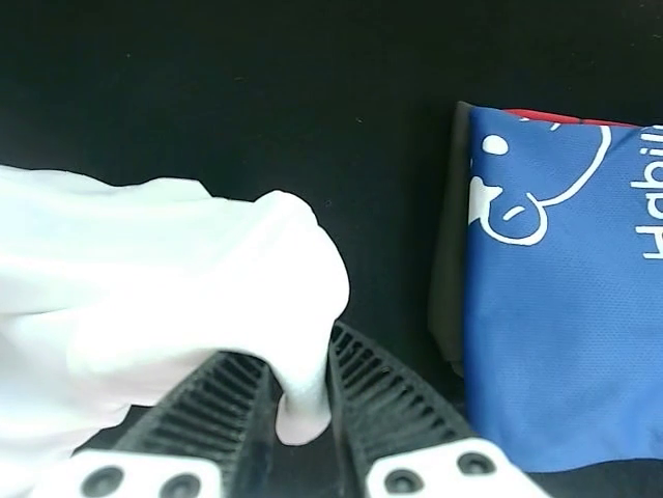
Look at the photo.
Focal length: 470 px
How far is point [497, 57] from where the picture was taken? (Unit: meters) 0.272 meters
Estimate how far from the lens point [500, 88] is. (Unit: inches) 10.6 inches
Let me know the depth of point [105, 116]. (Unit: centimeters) 23.7 centimeters
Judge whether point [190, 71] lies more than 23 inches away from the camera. No
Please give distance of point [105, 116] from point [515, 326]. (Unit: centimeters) 22.0 centimeters
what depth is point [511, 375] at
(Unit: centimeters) 19.0 centimeters
